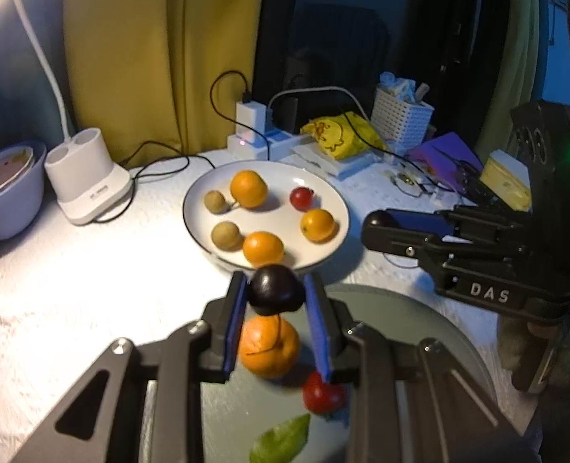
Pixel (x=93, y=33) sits 15.9 cm from the camera.
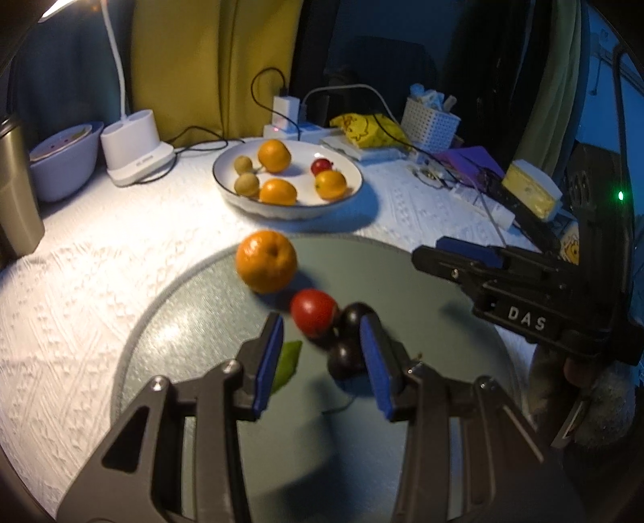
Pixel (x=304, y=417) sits 12.2 cm from the camera.
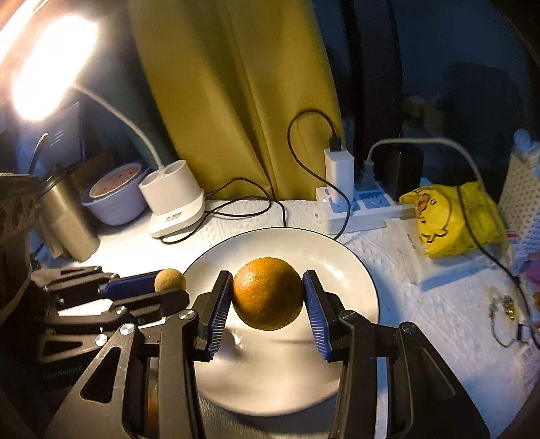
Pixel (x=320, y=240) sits 19.9 cm from the camera.
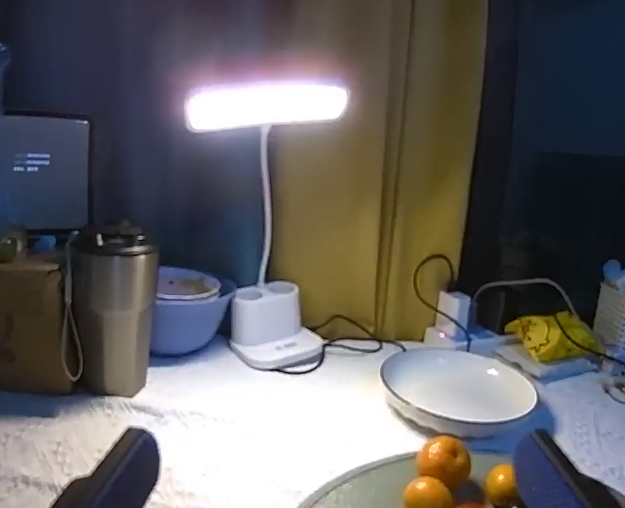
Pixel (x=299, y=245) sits 57.1 cm from the camera.
